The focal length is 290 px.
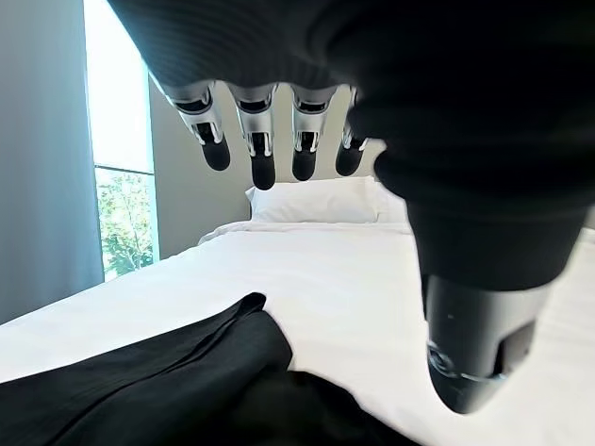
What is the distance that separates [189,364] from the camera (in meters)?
0.230

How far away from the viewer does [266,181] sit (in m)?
0.193

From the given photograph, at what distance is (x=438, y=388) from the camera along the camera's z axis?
0.088 m

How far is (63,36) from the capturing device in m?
1.185

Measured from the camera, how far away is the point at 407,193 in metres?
0.064

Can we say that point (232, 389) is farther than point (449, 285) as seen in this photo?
Yes

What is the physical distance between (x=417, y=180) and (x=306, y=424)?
0.576 feet

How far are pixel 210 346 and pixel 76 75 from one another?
144.3 cm

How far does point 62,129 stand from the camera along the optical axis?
1.195 m

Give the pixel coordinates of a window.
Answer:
[123,184]

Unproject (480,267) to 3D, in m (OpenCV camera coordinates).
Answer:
(0.039, 0.009, 0.061)

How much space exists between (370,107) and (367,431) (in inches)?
7.53

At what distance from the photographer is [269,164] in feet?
0.625

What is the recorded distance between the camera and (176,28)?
0.221 feet

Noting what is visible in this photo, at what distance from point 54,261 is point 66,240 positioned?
0.091m

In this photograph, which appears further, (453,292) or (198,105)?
(198,105)

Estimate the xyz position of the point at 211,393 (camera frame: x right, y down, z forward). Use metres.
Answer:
(-0.056, 0.112, 0.190)

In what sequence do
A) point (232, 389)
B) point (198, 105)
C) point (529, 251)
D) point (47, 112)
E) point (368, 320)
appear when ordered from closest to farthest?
point (529, 251) → point (198, 105) → point (232, 389) → point (368, 320) → point (47, 112)

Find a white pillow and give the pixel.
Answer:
(311,202)
